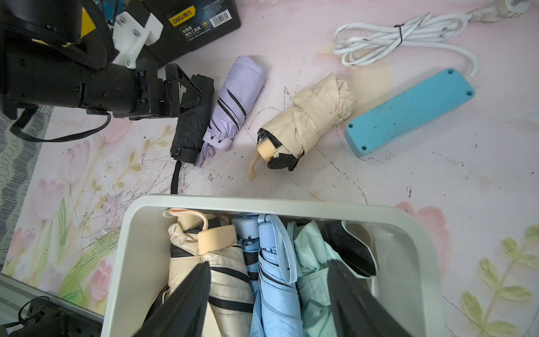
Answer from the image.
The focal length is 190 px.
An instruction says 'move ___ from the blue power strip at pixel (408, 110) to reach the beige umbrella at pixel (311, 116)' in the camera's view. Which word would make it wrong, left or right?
Right
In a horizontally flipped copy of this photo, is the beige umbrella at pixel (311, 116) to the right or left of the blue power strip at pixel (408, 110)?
Right
